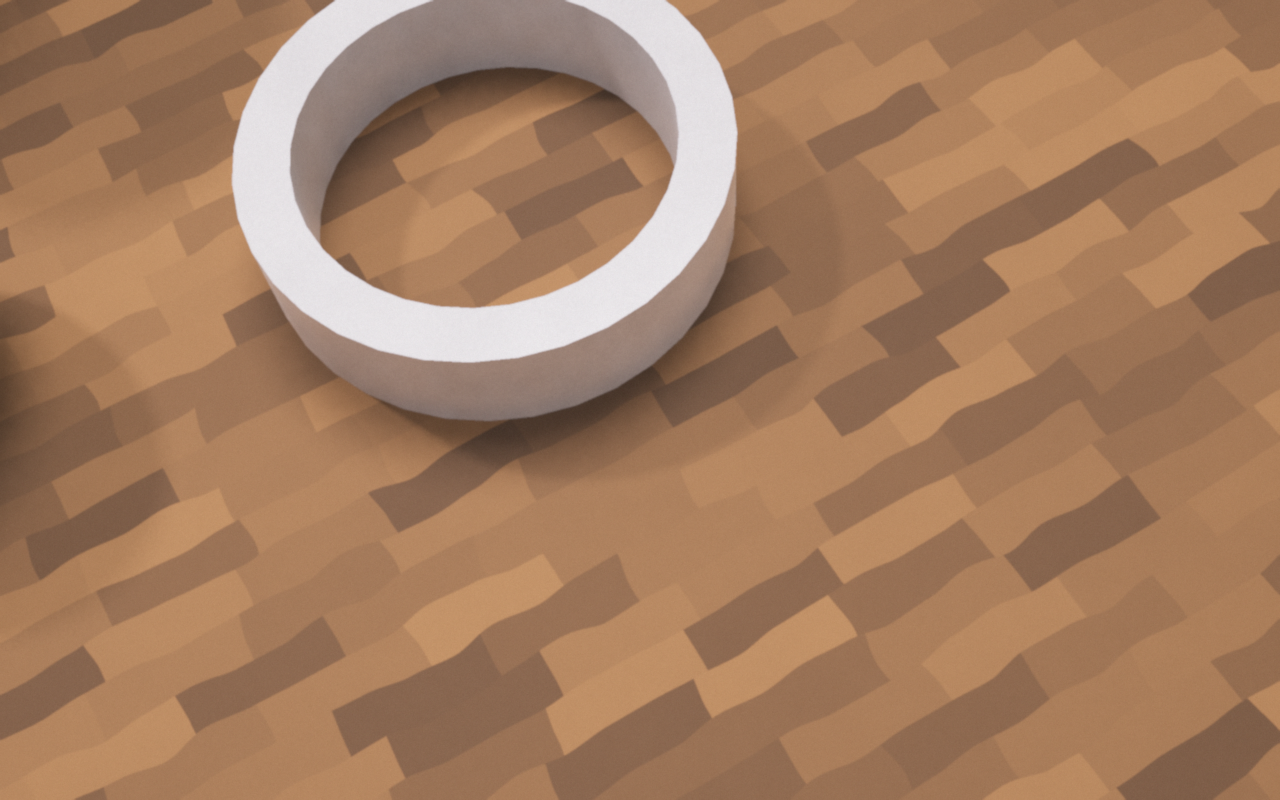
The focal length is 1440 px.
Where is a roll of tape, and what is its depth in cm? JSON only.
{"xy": [524, 338], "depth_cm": 25.9}
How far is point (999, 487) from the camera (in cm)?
26.7
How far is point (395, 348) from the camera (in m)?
0.259
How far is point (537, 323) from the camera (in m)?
0.260
